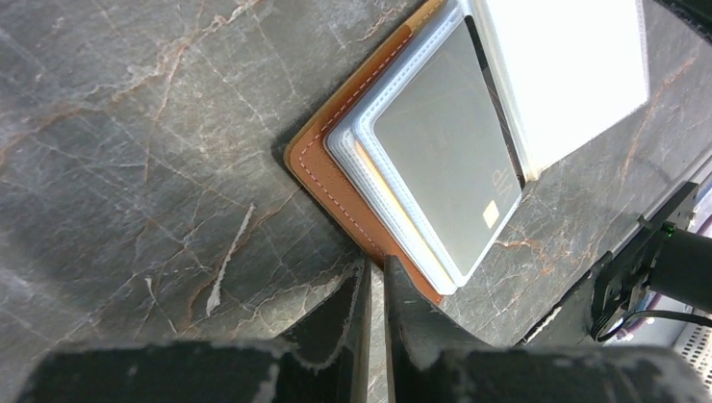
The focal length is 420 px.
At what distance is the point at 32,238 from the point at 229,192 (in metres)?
0.042

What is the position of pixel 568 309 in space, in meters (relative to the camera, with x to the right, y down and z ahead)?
(0.159, 0.081, 0.300)

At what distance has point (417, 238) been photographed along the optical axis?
0.485 feet

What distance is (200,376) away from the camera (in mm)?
32

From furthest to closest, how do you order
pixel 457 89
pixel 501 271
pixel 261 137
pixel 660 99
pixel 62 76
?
1. pixel 660 99
2. pixel 501 271
3. pixel 457 89
4. pixel 261 137
5. pixel 62 76

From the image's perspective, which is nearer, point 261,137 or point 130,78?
point 130,78

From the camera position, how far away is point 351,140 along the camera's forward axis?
0.384 ft

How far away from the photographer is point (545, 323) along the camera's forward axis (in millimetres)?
280

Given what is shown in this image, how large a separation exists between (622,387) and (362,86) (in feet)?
0.350

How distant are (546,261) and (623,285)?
14.1 cm

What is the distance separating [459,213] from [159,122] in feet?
0.346

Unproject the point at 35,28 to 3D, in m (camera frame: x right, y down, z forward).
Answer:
(-0.060, -0.032, 0.082)

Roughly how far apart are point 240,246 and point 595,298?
31.5cm

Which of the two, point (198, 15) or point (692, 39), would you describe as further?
point (692, 39)

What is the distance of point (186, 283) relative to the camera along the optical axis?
0.114m

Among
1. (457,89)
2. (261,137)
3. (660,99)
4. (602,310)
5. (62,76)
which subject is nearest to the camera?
(62,76)

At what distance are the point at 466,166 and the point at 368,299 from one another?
69 millimetres

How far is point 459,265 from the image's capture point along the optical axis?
0.167 m

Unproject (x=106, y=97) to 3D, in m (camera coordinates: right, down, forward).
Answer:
(-0.053, -0.022, 0.091)

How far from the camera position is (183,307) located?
0.379 ft

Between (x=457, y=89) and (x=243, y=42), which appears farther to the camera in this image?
(x=457, y=89)

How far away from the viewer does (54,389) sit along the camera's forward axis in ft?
0.107

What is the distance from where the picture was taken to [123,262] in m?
0.103
